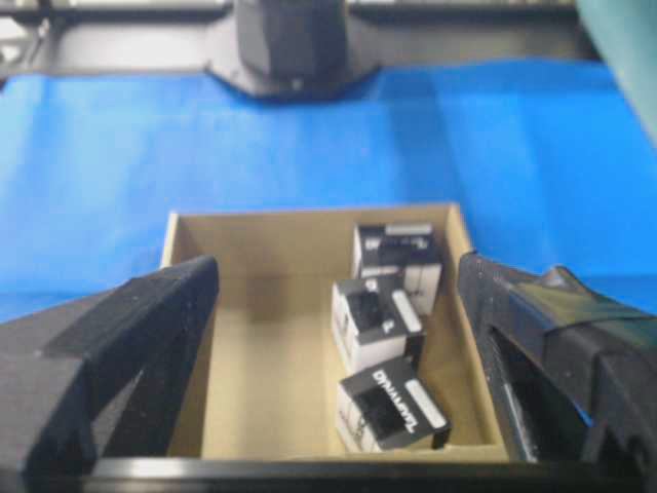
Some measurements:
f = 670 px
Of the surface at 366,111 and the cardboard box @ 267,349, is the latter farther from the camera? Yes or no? no
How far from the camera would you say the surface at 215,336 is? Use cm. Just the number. 50.2
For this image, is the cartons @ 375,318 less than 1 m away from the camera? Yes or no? yes
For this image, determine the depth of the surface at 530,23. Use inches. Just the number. 34.0
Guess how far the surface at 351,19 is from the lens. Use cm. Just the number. 82.8
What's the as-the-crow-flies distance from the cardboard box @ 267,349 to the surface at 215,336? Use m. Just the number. 0.042
